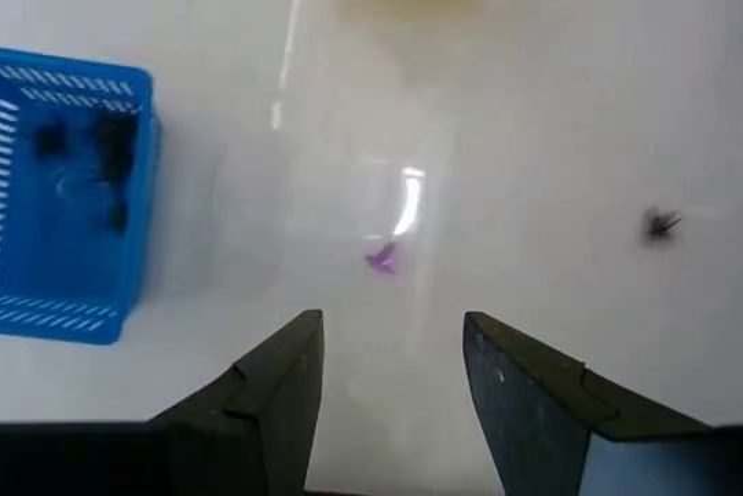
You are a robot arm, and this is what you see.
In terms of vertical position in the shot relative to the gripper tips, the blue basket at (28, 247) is further up.
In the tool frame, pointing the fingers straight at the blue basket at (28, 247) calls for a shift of 22 cm to the left and 4 cm down.
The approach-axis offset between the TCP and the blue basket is 17 cm.
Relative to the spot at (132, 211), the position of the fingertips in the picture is lower.
